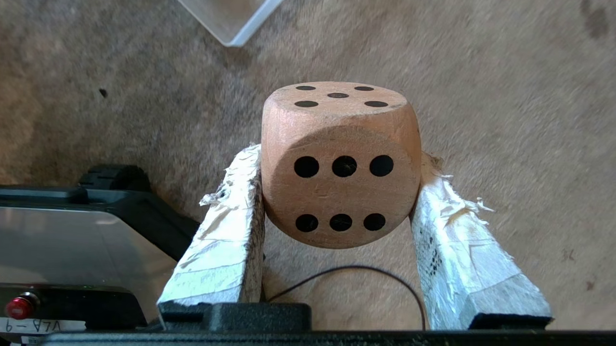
The estimated depth of the spot at (x=216, y=96) from the camera is 54.8 cm.
The spot at (x=468, y=105) sits 54.5 cm from the camera.
The distance between the lens and the spot at (x=97, y=168) is 49.7 cm.
The camera is separated from the spot at (x=229, y=119) by 55.7 cm.
